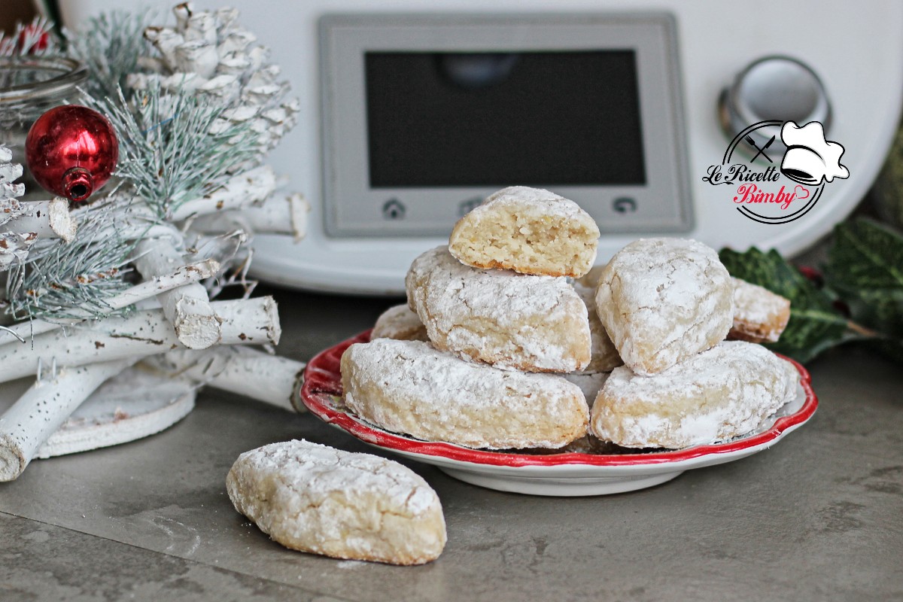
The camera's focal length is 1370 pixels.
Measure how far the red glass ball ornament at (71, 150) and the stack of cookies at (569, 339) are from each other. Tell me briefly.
roughly 165 millimetres
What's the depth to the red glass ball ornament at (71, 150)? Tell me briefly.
I'd say 426 millimetres.
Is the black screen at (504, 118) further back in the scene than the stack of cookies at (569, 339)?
Yes
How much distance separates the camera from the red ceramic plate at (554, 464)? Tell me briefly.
The red ceramic plate at (554, 464) sits about 391 millimetres away.
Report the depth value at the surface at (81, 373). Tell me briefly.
Around 466 millimetres.
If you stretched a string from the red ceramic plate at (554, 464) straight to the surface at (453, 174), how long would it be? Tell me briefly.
Around 211 millimetres, point to point.
